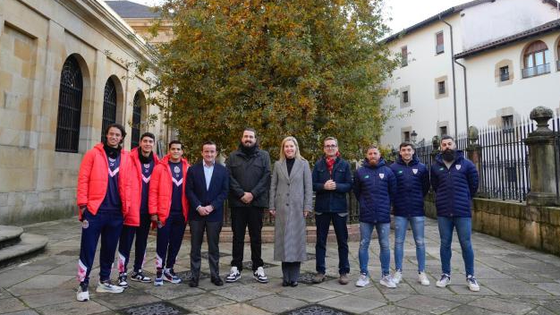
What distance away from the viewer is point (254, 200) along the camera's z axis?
529cm

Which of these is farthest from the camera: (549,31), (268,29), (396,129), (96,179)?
(396,129)

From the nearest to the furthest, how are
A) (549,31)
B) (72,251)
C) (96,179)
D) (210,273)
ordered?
(96,179) < (210,273) < (72,251) < (549,31)

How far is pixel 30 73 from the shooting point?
10780mm

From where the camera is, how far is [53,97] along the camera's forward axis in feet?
38.0

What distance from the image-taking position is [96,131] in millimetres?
13878

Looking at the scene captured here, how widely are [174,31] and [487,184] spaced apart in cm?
910

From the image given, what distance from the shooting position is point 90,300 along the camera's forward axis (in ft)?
14.3

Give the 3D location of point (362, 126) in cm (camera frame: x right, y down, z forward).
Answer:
(207, -77, 944)

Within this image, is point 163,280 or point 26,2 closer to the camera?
point 163,280

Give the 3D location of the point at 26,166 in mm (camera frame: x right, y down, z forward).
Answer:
(-7056, 235, 10558)

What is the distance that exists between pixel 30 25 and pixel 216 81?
19.6ft

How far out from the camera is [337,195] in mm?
5242

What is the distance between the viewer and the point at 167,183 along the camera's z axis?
16.8 ft

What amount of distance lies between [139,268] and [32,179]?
7594mm

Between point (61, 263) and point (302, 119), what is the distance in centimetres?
565

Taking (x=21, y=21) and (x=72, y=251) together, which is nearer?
(x=72, y=251)

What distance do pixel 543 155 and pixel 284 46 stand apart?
19.1 feet

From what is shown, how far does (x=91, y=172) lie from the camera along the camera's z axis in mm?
4456

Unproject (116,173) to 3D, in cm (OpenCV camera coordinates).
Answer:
(-200, 19, 465)

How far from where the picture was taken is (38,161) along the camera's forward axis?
10964 mm

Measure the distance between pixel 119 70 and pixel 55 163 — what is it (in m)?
5.72

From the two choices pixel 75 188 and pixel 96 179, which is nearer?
pixel 96 179
